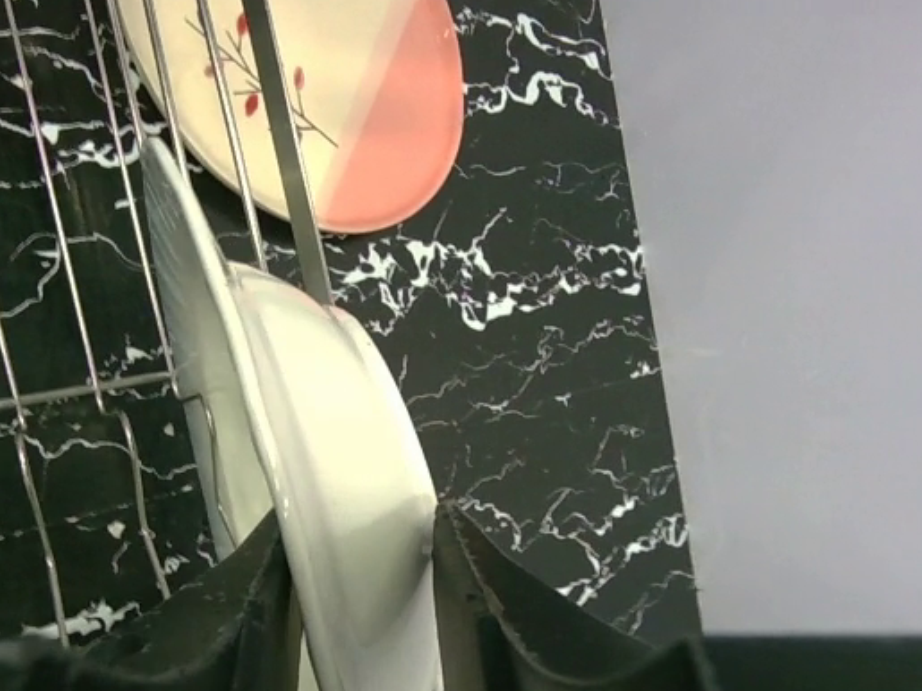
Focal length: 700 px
What's the forward offset of the plate at pixel [375, 76] from the fingertips along the tool axis?
(a) 32.0 cm
(b) 19.2 cm
Answer: (a) 32.0 cm
Is the gripper lined up with the plate at pixel [375, 76] to within 3 cm?
(a) Yes
(b) No
Answer: (b) No
